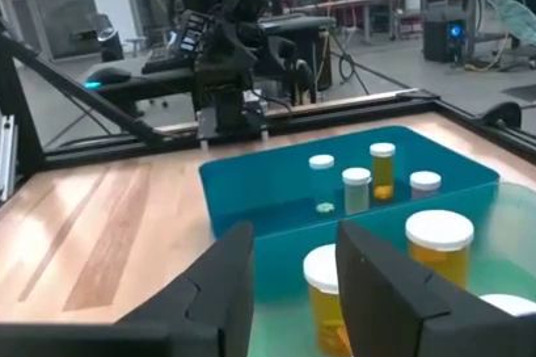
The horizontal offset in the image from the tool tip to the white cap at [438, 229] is 124 mm to the right.
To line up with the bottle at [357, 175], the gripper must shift right.
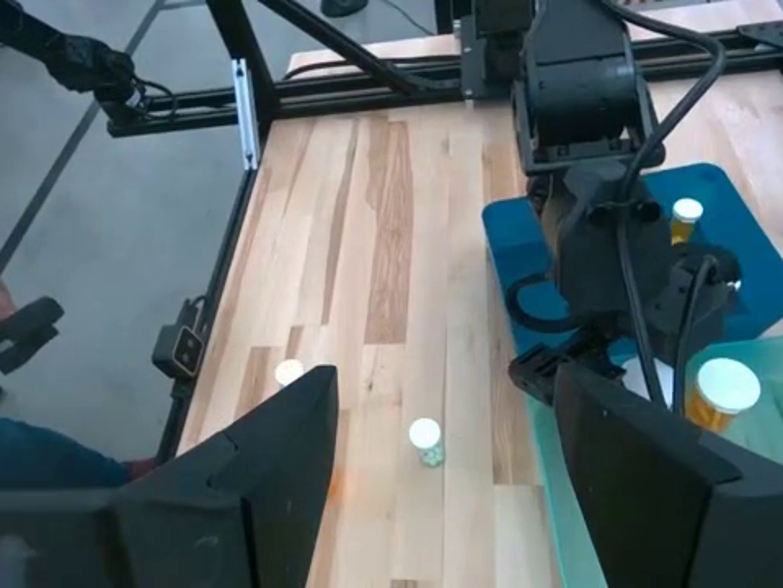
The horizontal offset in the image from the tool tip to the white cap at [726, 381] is 257 mm to the right.
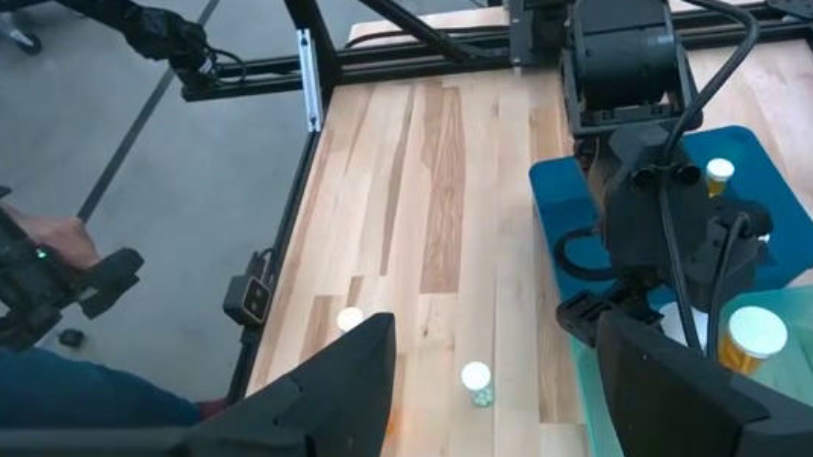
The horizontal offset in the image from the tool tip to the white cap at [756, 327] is 257 mm to the right.
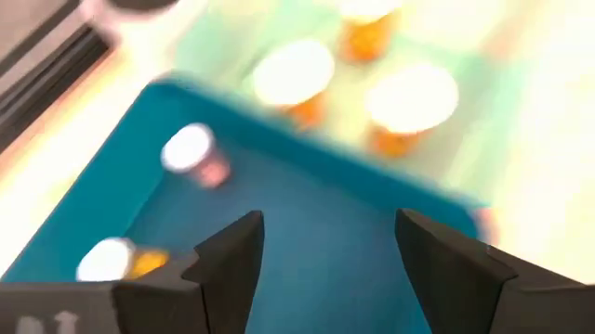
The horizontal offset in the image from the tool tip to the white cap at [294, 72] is 15 mm to the left.
